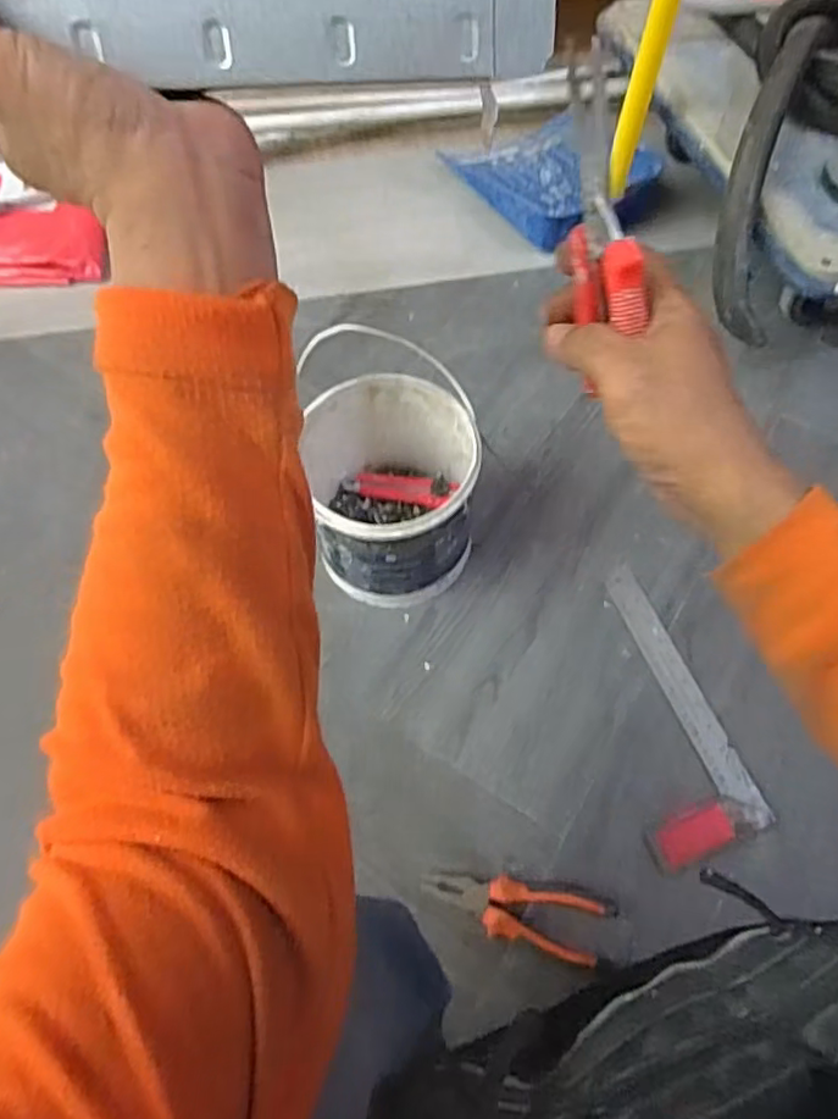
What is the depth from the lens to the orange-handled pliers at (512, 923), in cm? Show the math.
Edge pixels: (424, 882), (616, 916)
True size across the view: about 18.0 cm
Size in pixels = sqrt((616 - 424)^2 + (916 - 882)^2) = 195 px
Focal length: about 720 px
Depth = focal length * true size / size in pixels = 720 * 18.0 / 195 = 66.5 cm
